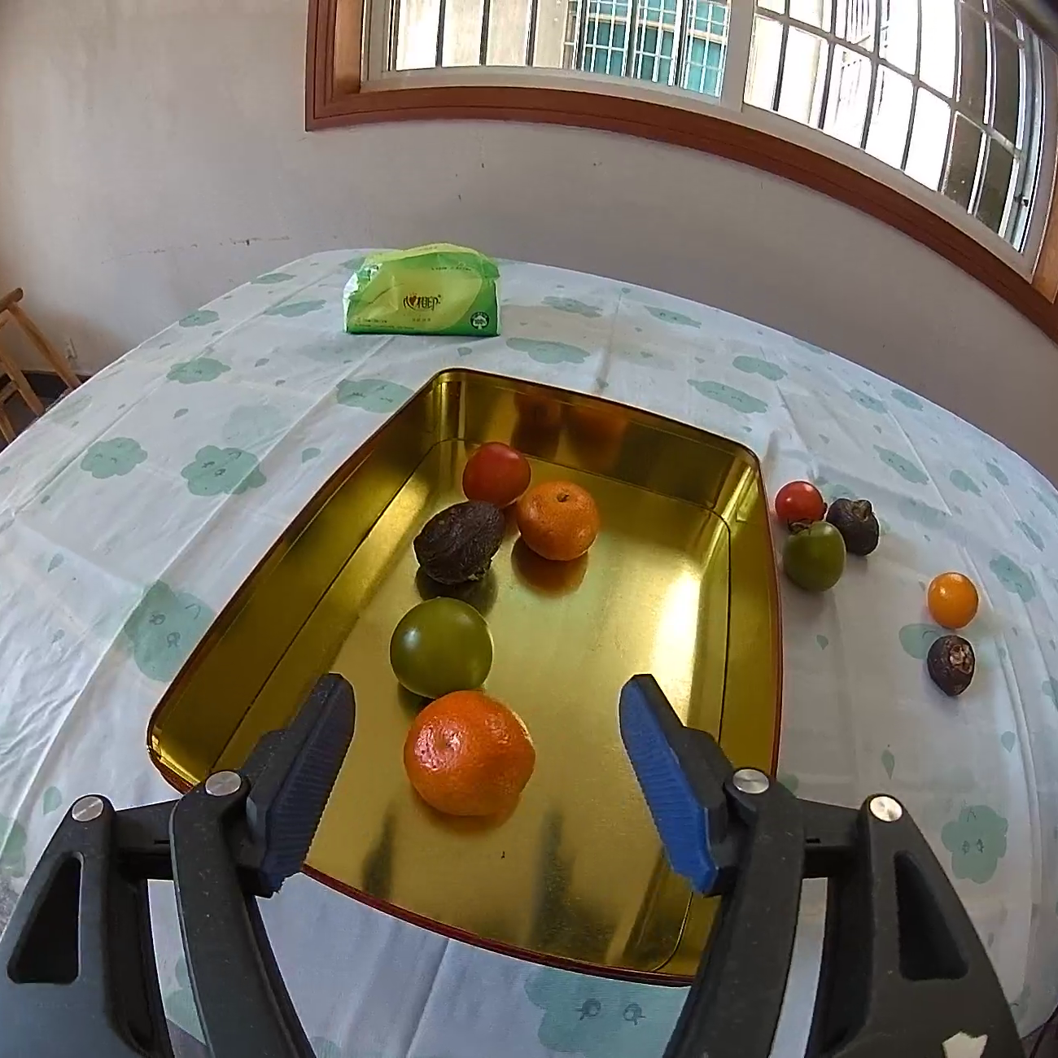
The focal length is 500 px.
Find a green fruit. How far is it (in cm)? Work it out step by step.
Location: (439, 652)
Edge pixels: (389, 659), (490, 634)
Span in pixels = sqrt((490 - 389)**2 + (659 - 634)**2) = 104 px
Physical span ~ 3.6 cm
Depth = focal length * physical span / span in pixels = 500 * 3.6 / 104 = 17.3 cm
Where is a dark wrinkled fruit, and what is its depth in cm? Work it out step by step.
Location: (457, 545)
Edge pixels: (415, 553), (503, 533)
Span in pixels = sqrt((503 - 415)**2 + (553 - 533)**2) = 90 px
Physical span ~ 3.8 cm
Depth = focal length * physical span / span in pixels = 500 * 3.8 / 90 = 21.1 cm
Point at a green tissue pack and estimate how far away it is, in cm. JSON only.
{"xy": [439, 288], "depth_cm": 37.6}
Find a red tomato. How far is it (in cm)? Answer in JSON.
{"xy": [498, 475], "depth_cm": 23.7}
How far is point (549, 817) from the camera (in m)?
0.154
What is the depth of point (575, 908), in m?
0.131
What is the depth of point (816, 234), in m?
0.554
